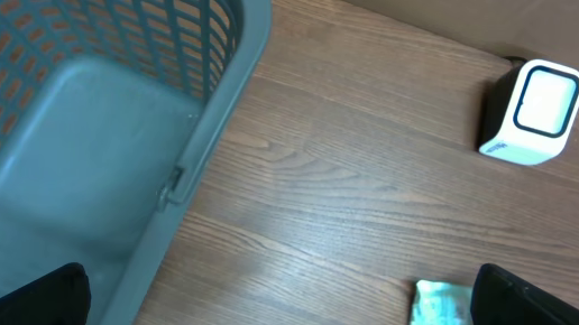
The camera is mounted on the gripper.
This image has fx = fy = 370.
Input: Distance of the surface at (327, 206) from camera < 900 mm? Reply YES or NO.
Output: YES.
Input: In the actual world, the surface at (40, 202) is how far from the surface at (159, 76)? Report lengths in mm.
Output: 216 mm.
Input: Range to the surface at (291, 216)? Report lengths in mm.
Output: 484 mm.
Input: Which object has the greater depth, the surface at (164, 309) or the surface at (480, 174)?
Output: The surface at (480, 174).
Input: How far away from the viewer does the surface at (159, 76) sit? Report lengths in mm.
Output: 462 mm.
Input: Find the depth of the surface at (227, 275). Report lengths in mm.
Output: 460 mm.
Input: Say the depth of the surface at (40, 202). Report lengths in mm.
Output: 439 mm.
